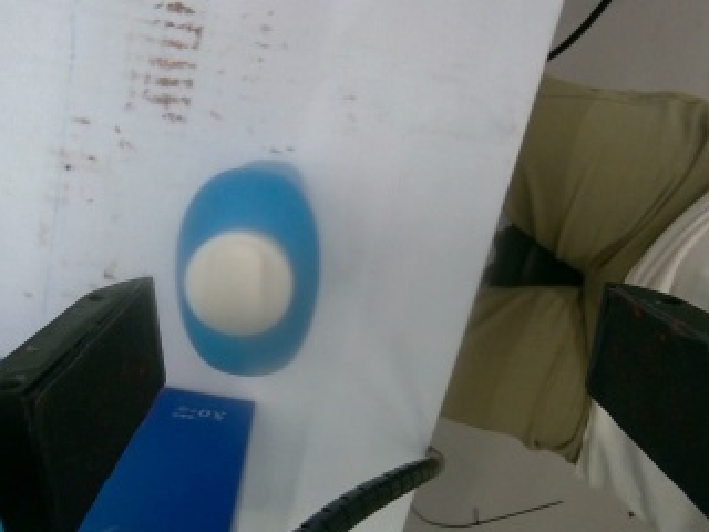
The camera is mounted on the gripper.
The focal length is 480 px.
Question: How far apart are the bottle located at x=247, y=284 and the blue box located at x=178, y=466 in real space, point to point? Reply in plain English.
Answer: Taking depth into account, the bottle located at x=247, y=284 and the blue box located at x=178, y=466 are 18.9 centimetres apart.

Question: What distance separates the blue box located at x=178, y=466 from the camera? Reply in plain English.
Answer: From the lens, the blue box located at x=178, y=466 is about 27.1 centimetres away.

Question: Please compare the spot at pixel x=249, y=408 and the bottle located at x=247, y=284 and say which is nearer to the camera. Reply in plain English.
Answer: Of the spot at pixel x=249, y=408 and the bottle located at x=247, y=284, the camera is closer to the bottle located at x=247, y=284.

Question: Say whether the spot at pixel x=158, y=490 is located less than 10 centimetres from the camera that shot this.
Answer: No.

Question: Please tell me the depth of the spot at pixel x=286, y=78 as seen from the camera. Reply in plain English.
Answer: The spot at pixel x=286, y=78 appears at a camera distance of 30.8 centimetres.

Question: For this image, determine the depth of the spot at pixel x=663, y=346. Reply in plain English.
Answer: From where the picture was taken, the spot at pixel x=663, y=346 is about 8.0 centimetres away.

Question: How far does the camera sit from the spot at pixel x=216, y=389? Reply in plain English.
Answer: The camera sees the spot at pixel x=216, y=389 at a depth of 34.8 centimetres.

